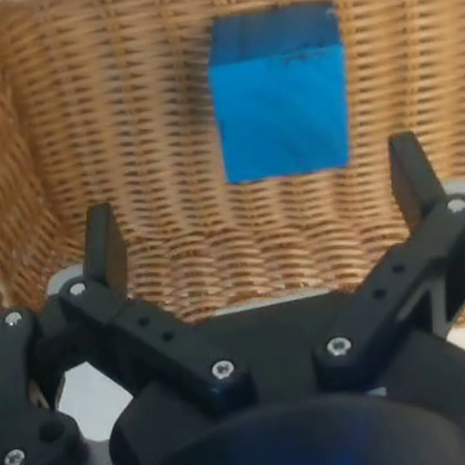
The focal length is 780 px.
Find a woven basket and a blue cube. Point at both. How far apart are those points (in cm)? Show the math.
Woven basket: pixel (52, 93), depth: about 36.1 cm
Blue cube: pixel (275, 65), depth: about 28.6 cm
Difference in the image plane: about 9.1 cm
Depth difference = 36.1 - 28.6 = 7.5 cm
Straight-line distance = sqrt(difference in the image plane^2 + depth difference^2) = sqrt(9.1^2 + 7.5^2) = 11.8 cm
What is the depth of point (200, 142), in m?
0.37
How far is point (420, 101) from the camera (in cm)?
34.8
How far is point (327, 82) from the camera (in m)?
0.29
